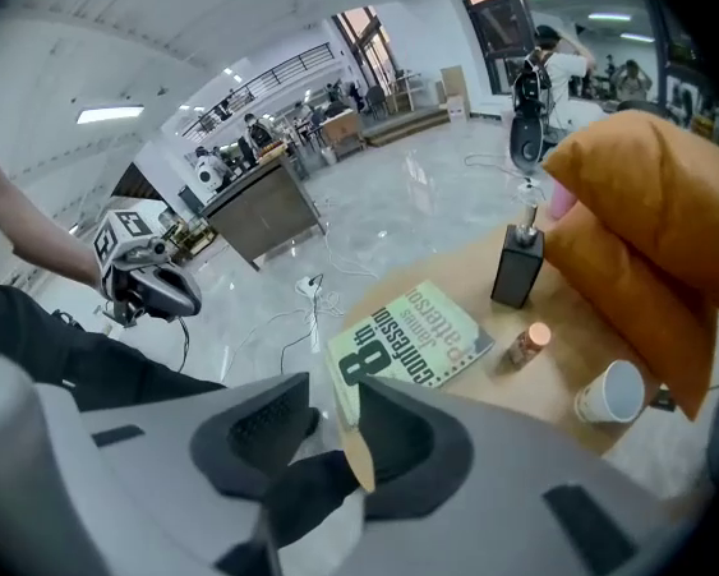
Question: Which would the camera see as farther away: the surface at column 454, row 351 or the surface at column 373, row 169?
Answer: surface at column 373, row 169

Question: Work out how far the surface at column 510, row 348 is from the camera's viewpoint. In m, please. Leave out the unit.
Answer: 0.27

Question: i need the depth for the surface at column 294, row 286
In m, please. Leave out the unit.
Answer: 1.34

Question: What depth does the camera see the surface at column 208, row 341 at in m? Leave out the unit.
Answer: 1.32

